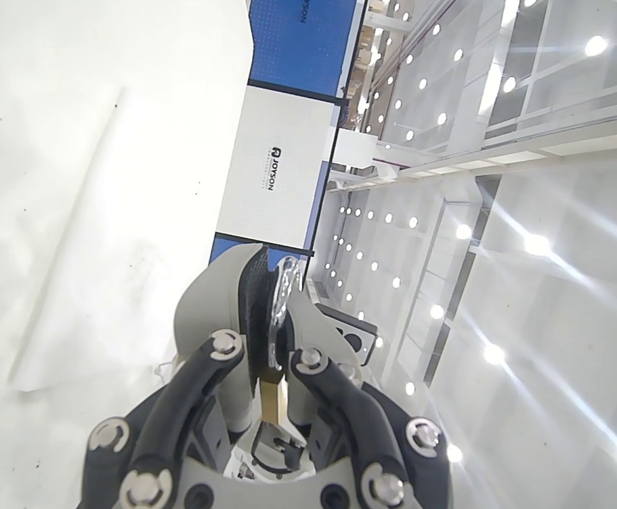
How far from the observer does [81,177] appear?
0.607ft

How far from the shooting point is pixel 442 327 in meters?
5.25

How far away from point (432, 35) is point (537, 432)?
244.44 inches

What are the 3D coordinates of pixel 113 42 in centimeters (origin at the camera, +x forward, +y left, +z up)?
(18.8, 11.8, 13.0)

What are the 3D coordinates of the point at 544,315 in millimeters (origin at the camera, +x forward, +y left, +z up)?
(3843, -2700, -702)

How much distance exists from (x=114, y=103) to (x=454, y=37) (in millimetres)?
6621

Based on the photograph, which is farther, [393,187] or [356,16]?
[393,187]

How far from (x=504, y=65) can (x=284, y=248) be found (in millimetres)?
4053

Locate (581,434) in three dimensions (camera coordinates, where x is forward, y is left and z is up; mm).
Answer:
(3243, -2775, -1811)

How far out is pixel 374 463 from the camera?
63mm

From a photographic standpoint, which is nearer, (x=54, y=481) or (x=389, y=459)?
(x=389, y=459)

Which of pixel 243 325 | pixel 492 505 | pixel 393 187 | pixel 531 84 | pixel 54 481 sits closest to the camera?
pixel 243 325

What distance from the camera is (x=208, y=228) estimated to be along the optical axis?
591mm

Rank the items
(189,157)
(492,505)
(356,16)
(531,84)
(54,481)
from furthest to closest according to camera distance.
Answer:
(531,84) → (492,505) → (356,16) → (189,157) → (54,481)

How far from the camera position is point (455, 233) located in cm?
530.2

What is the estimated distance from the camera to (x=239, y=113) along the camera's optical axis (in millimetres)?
613

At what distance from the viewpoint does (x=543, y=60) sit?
4119 millimetres

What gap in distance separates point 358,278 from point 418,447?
706.5 centimetres

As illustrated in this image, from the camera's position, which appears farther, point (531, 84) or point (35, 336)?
point (531, 84)

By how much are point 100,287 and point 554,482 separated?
4.82 m

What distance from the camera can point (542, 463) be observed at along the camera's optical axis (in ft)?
11.47

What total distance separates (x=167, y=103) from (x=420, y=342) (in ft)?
19.32

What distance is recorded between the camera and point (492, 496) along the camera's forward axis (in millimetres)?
3881
